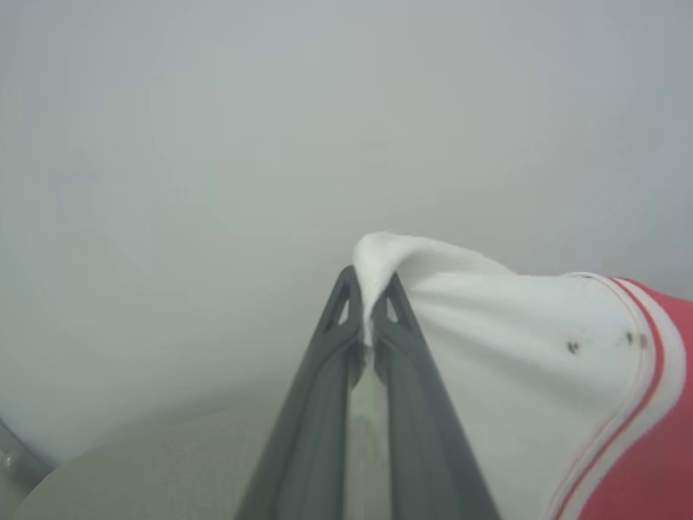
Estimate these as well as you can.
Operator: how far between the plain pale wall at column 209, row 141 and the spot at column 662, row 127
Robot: It's about 638 mm.
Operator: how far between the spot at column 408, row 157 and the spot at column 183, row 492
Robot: It's about 461 mm.
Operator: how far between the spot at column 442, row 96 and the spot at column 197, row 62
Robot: It's about 287 mm.
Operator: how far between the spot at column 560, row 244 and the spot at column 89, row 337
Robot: It's about 731 mm.
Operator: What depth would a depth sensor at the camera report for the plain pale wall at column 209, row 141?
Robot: Estimated at 451 mm.
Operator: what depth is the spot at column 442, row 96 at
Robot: Close to 443 mm.
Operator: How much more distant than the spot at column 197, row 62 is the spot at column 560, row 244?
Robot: Roughly 142 mm.
